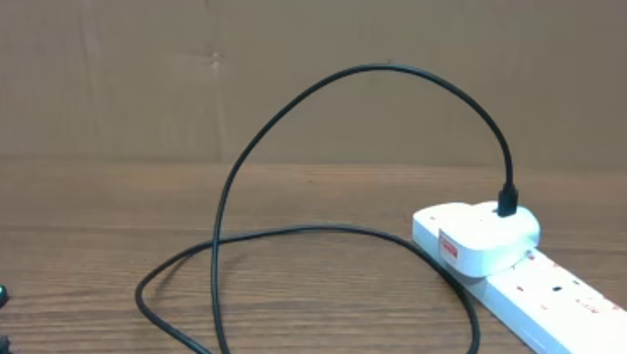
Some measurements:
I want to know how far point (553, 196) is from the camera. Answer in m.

0.541 meters

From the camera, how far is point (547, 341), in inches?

13.3 inches

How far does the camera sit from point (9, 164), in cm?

65.8 centimeters

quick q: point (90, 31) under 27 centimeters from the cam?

no

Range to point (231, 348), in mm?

365 millimeters

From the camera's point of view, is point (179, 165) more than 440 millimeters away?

yes

